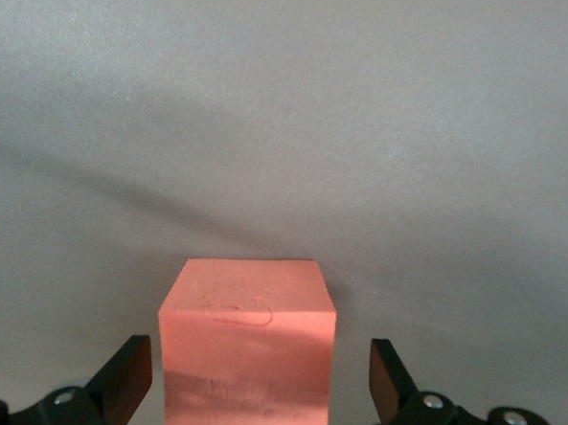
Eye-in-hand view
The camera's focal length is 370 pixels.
Operator: Relative to the camera, is the point at [333, 411] nearer than the point at [234, 39]? Yes or no?
Robot: no
Operator: Depth of the point at [151, 221] from the viewer?
Robot: Roughly 7 inches.
Operator: Find the distance between the point at [43, 35] and the camera.
Robot: Looks like 6 inches.
Operator: depth from camera for the point at [33, 259]
Robot: Close to 7 inches.
